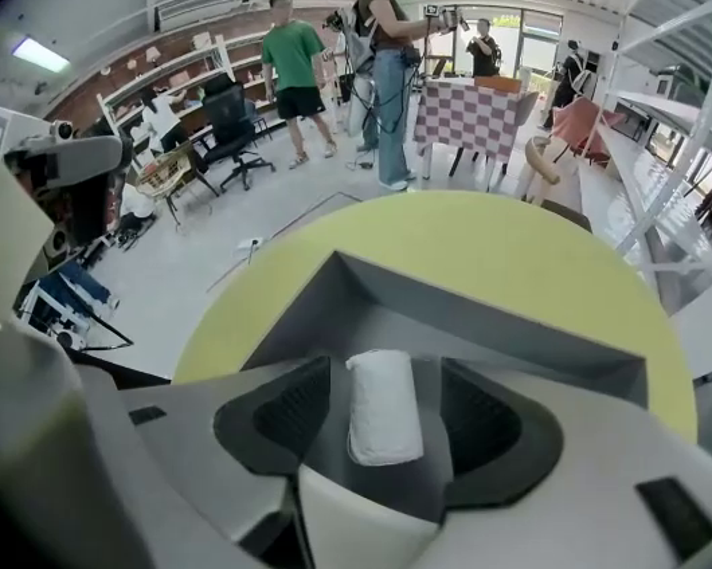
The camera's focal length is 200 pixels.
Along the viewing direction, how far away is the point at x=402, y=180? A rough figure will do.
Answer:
Approx. 1.5 m
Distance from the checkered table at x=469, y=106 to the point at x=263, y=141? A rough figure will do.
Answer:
Approx. 3.5 m
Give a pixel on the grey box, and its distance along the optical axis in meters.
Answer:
x=355, y=301, 0.2 m
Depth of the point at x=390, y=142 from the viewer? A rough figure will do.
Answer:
Approx. 1.2 m
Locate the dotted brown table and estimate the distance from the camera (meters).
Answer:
Dotted brown table not found
